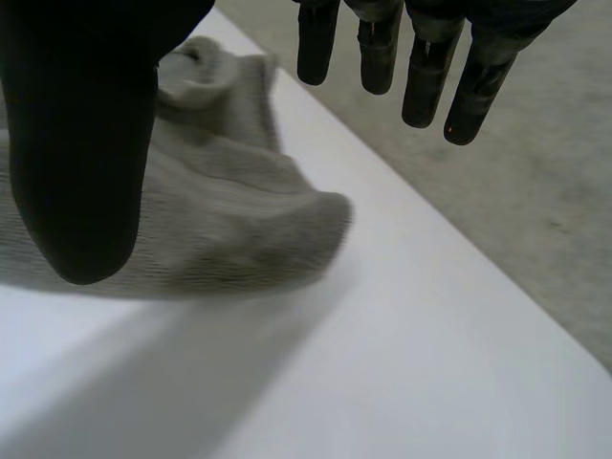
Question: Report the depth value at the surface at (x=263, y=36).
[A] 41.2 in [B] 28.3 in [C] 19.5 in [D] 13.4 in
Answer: B

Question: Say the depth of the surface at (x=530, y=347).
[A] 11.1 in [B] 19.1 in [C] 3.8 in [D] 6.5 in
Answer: B

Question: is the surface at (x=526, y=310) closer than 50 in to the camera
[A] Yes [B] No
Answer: A

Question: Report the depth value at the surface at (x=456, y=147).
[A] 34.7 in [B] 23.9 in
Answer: B

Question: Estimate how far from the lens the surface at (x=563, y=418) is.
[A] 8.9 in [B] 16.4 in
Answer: B

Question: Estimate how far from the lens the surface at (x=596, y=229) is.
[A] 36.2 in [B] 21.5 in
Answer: B

